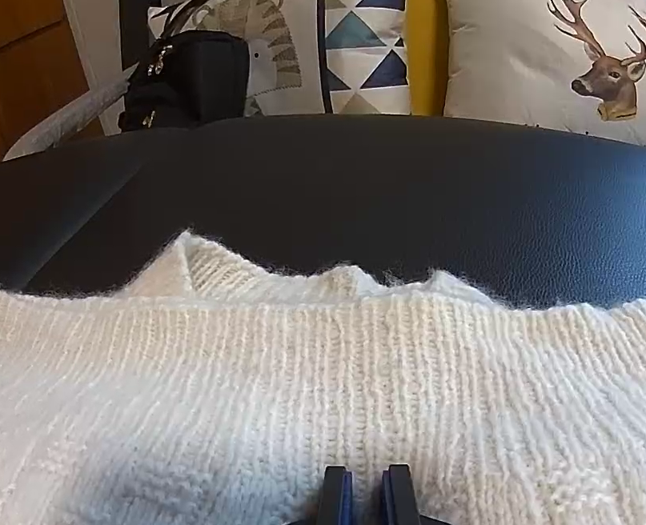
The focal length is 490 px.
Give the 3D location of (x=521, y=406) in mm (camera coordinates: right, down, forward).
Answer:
(58, 41, 133)

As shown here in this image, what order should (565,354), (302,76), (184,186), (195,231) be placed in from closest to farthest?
(565,354)
(195,231)
(184,186)
(302,76)

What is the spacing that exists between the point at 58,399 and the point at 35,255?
0.675ft

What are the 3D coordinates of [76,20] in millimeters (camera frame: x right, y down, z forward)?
(-751, -776, 1255)

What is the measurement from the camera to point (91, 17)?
1.238m

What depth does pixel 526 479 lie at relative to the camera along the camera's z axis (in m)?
0.111

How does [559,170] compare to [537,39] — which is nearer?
[559,170]

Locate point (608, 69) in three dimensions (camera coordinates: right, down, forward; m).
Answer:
(0.391, -0.296, 0.583)

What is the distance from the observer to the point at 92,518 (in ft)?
0.374

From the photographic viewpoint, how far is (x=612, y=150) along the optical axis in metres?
0.321

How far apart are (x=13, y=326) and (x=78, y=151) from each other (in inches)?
13.67

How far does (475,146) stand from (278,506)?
0.962 feet

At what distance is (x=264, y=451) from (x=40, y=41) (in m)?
1.506

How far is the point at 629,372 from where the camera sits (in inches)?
5.42

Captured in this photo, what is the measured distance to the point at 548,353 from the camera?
149mm

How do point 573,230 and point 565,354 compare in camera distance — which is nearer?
point 565,354

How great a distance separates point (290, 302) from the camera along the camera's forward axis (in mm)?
184

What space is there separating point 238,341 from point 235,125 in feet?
1.014

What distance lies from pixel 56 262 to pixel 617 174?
0.382 m

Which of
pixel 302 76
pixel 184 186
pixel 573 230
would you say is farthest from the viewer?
pixel 302 76

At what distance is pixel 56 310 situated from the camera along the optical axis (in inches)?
7.86

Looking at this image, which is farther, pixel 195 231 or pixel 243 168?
pixel 243 168

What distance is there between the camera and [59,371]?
169 millimetres
